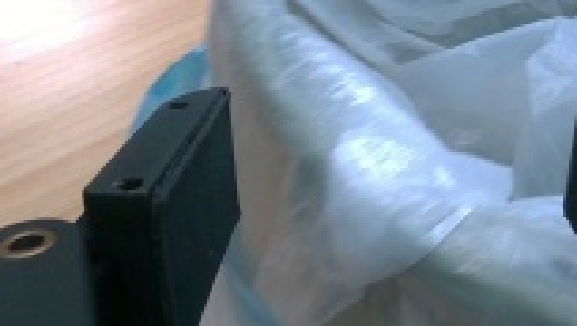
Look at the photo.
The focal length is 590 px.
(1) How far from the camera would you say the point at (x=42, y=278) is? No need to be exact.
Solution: Seen from the camera, the point at (x=42, y=278) lies at a depth of 7 cm.
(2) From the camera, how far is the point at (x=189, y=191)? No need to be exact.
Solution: From where the picture was taken, the point at (x=189, y=191) is about 9 cm away.
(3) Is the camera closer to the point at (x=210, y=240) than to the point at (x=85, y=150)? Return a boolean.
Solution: True
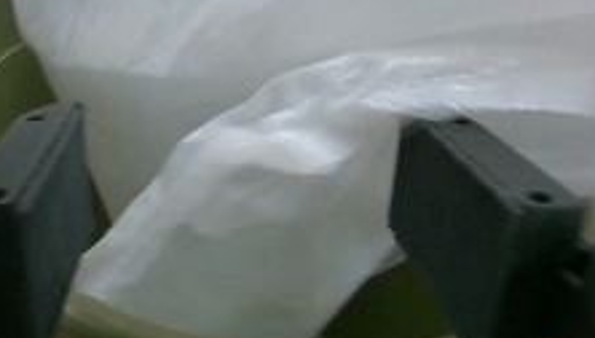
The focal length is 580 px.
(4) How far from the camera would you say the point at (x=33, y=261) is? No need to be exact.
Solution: Seen from the camera, the point at (x=33, y=261) lies at a depth of 7 cm.
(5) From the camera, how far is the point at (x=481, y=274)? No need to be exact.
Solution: From where the picture was taken, the point at (x=481, y=274) is about 9 cm away.
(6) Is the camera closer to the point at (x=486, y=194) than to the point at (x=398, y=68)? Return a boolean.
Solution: True
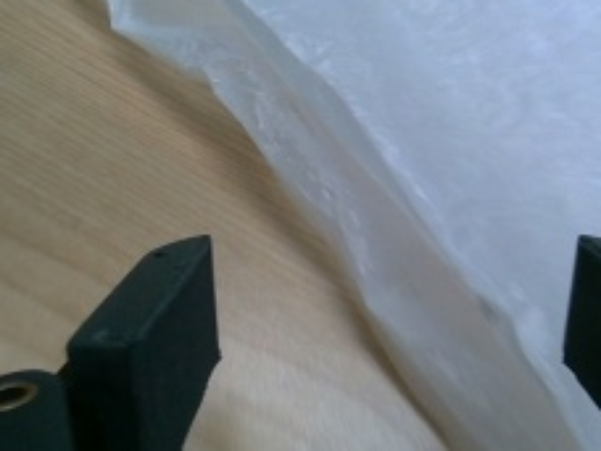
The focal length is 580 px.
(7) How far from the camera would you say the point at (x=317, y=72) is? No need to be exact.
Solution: Seen from the camera, the point at (x=317, y=72) lies at a depth of 19 cm.
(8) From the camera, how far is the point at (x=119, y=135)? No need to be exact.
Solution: From where the picture was taken, the point at (x=119, y=135) is about 17 cm away.
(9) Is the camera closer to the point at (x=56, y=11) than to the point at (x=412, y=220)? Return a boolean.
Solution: False
